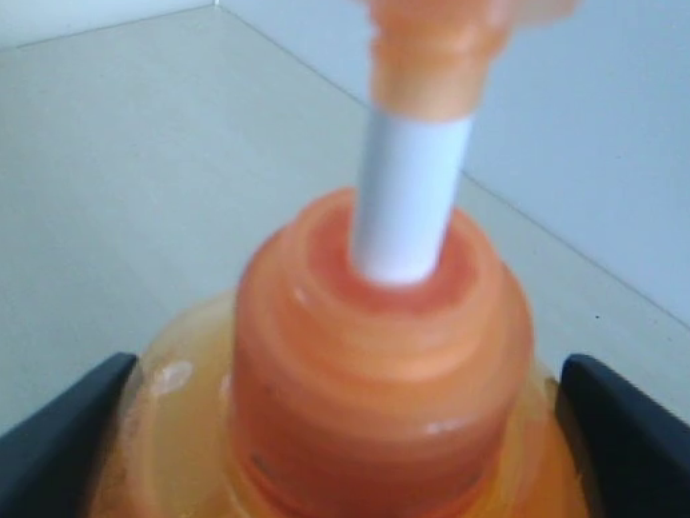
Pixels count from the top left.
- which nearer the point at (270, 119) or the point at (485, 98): The point at (485, 98).
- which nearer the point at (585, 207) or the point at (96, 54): The point at (585, 207).
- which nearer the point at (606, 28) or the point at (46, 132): The point at (606, 28).
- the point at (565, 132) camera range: 408 mm.
